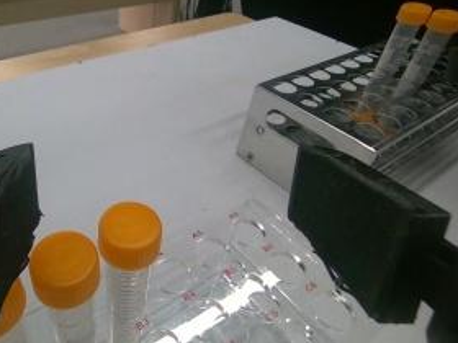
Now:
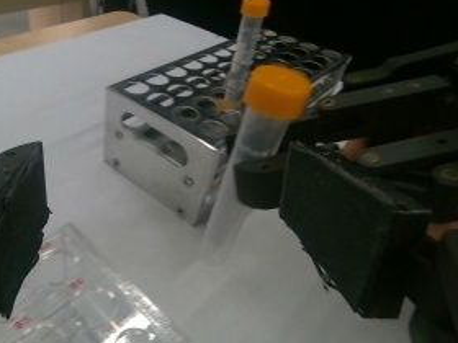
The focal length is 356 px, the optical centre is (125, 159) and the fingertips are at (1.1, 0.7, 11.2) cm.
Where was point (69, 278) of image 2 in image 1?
[262, 242]
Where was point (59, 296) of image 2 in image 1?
[256, 256]
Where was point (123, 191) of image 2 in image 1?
[258, 183]
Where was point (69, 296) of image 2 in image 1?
[264, 257]
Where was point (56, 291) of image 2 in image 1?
[253, 251]
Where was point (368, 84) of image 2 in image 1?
out of view
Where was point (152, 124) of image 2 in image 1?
[303, 123]
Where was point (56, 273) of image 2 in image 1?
[248, 237]
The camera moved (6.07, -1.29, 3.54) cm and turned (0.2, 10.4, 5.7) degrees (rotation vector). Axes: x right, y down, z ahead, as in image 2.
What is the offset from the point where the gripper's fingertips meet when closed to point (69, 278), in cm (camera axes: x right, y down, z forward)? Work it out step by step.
Match in image 1: (262, 242)
Lens distortion: small
Corrected for the turn = (262, 242) rotated by (-0.2, -10.4, -5.7) degrees = (199, 229)
Shift in x = 199 - 69 = 130 px
Pixels from centre = 199 - 125 = 74 px
Depth = (focal length * move right - pixels from centre * move ahead) / shift = (356 * 6.07 - 74 * 3.54) / 130 = (2160.92 - 261.96) / 130 = 1898.96 / 130 = 14.6 cm
Right of the camera = (x - centre x) * depth / focal length = (69 - 125) * 14.6 / 356 = -2.3 cm
Down from the camera = (y - centre y) * depth / focal length = (278 - 159) * 14.6 / 356 = 4.9 cm
Offset = (right, down, depth) - fingertips = (-2.3, 4.9, 14.6) - (1.1, 0.7, 11.2) = (-3.4, 4.2, 3.4) cm
Between the fingers? no
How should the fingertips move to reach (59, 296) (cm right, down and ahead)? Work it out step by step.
Match in image 1: (256, 256)
Lens distortion: small
Corrected for the turn = (256, 256) rotated by (-0.2, -10.4, -5.7) degrees = (195, 243)
Shift in x = 195 - 59 = 136 px
Pixels from centre = 195 - 125 = 70 px
Depth = (focal length * move right - pixels from centre * move ahead) / shift = (356 * 6.07 - 70 * 3.54) / 136 = (2160.92 - 247.8) / 136 = 1913.12 / 136 = 14.1 cm
Right of the camera = (x - centre x) * depth / focal length = (59 - 125) * 14.1 / 356 = -2.6 cm
Down from the camera = (y - centre y) * depth / focal length = (296 - 159) * 14.1 / 356 = 5.4 cm
Offset = (right, down, depth) - fingertips = (-2.6, 5.4, 14.1) - (1.1, 0.7, 11.2) = (-3.7, 4.7, 2.9) cm
Between the fingers? no
